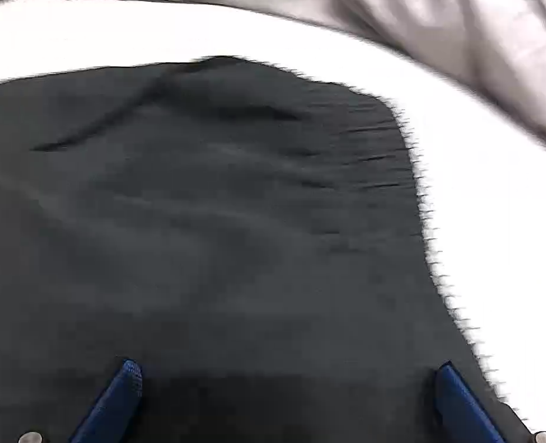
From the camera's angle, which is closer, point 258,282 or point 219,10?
point 258,282

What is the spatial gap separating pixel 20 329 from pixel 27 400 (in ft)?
0.09

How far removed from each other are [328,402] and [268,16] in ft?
1.50

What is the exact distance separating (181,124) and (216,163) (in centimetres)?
3.8

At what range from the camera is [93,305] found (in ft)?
0.40

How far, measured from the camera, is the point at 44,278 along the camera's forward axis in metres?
0.13

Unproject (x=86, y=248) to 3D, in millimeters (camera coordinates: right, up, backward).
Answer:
(-78, -9, -137)

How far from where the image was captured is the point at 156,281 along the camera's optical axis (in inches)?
5.19

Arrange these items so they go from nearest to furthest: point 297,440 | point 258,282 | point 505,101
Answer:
point 297,440
point 258,282
point 505,101

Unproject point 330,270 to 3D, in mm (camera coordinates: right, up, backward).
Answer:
(23, -19, -144)

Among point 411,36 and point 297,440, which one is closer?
point 297,440

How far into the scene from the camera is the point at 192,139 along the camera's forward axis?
186 millimetres

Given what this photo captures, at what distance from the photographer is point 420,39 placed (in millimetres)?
389

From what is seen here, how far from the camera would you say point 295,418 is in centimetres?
10.2

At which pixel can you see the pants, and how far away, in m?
[127, 243], 0.142 m

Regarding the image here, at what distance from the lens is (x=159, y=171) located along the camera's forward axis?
0.17 m

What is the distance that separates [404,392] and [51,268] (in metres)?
0.14

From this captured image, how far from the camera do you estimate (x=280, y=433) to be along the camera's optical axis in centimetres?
9.9
